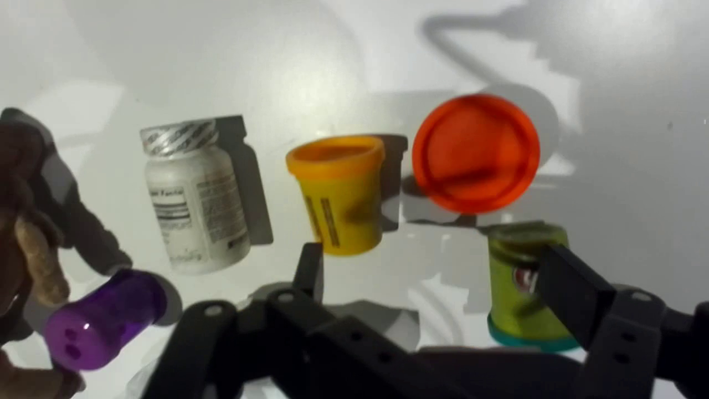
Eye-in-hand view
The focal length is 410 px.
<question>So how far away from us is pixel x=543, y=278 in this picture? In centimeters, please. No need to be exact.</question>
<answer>About 16 cm.</answer>
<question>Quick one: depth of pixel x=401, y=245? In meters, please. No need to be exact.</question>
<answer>About 0.24 m.</answer>
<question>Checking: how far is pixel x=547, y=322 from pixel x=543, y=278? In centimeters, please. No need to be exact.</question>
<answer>About 5 cm.</answer>
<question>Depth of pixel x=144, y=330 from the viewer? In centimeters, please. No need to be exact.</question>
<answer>About 31 cm.</answer>
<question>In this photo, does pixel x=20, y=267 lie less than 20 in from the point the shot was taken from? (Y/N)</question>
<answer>Y.</answer>
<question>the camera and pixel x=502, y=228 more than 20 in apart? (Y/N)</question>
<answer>N.</answer>
